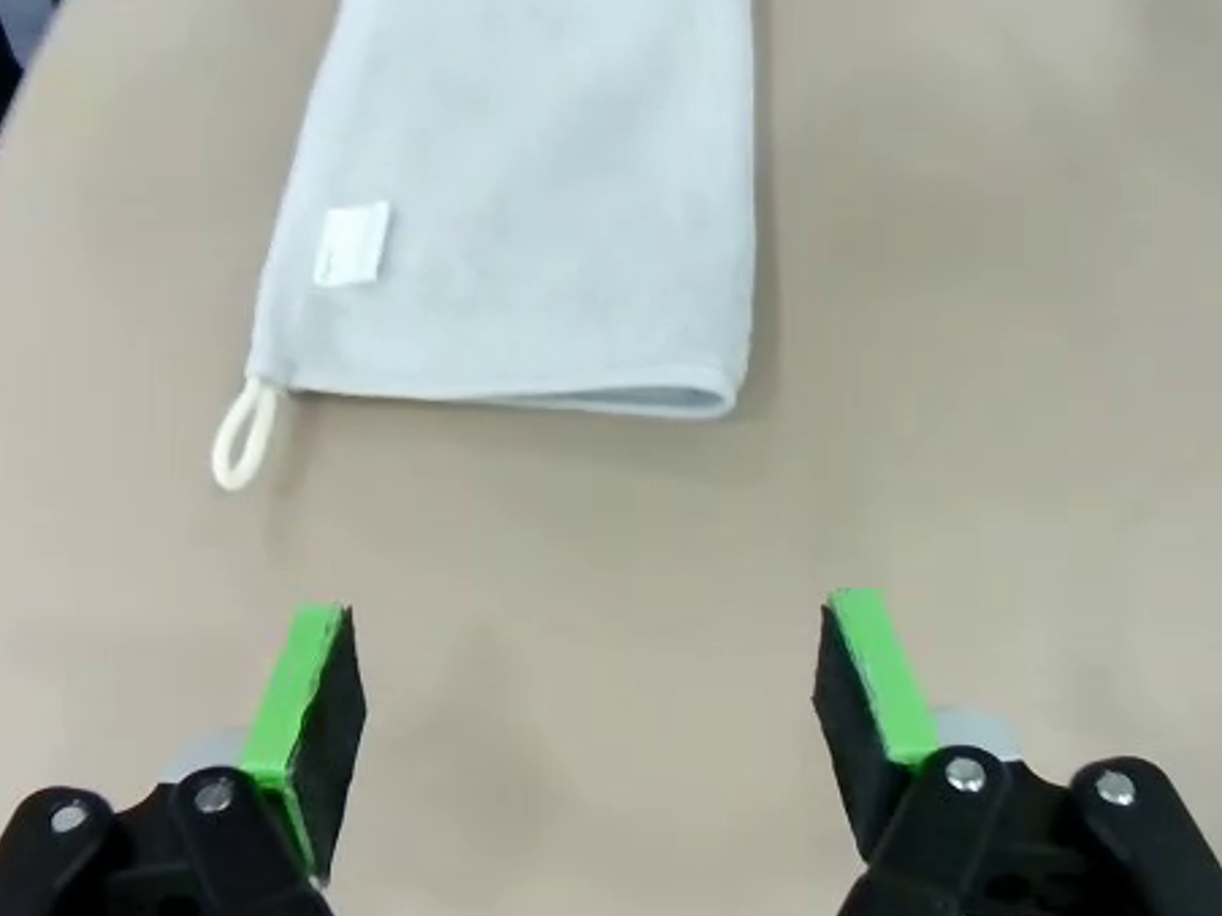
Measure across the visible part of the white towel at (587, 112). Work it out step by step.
True size: about 17.6 cm
Edges: (305, 117), (752, 110)
Apparent size = sqrt((752 - 305)^2 + (117 - 110)^2) = 447 px
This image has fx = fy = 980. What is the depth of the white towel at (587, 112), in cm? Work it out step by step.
Distance = focal length * true size / apparent size = 980 * 17.6 / 447 = 38.6 cm
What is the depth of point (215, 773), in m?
0.097
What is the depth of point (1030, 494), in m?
0.312
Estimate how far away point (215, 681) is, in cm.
29.2
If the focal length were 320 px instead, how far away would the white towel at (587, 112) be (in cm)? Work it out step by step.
Distance = focal length * true size / apparent size = 320 * 17.6 / 447 = 12.6 cm
